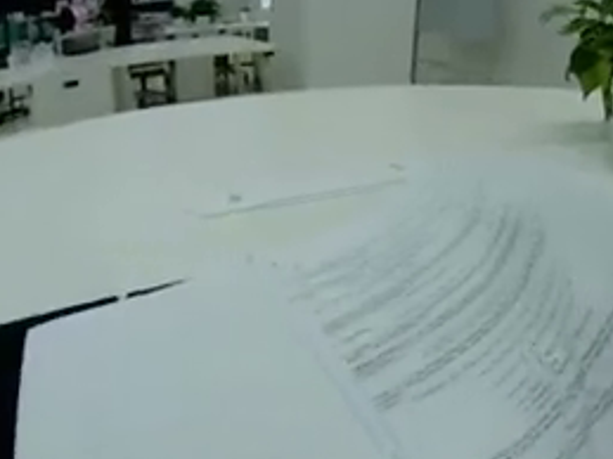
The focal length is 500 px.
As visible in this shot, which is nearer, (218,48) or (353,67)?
(218,48)

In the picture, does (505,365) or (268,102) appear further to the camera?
(268,102)

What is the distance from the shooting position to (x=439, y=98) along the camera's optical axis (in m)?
1.037

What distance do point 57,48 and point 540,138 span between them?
358.4 cm

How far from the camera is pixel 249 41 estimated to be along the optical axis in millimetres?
2579

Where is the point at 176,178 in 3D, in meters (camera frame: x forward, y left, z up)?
(0.575, 0.155, 0.060)

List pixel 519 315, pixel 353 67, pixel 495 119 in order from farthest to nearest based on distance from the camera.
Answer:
pixel 353 67
pixel 495 119
pixel 519 315

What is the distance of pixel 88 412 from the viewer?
0.242m

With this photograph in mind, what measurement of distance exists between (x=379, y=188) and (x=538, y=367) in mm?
312

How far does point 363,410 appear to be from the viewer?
0.231 m

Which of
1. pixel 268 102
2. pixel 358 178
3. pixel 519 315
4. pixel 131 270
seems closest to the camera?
pixel 519 315

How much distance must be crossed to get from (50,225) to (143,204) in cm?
10.4

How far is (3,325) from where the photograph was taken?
0.320 m

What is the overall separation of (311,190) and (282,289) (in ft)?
0.668

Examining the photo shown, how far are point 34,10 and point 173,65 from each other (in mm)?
1812

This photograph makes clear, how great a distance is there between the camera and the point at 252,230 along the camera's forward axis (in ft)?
1.440

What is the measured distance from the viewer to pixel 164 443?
22.2 cm

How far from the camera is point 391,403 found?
23.4cm

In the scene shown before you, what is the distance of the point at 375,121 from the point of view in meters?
0.814

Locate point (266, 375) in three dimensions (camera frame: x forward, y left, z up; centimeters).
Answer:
(26.1, 2.4, -7.7)

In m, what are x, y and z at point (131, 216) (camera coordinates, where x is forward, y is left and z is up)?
(0.481, 0.178, 0.015)

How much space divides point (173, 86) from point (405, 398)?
15.957 ft

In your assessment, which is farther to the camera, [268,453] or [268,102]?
[268,102]
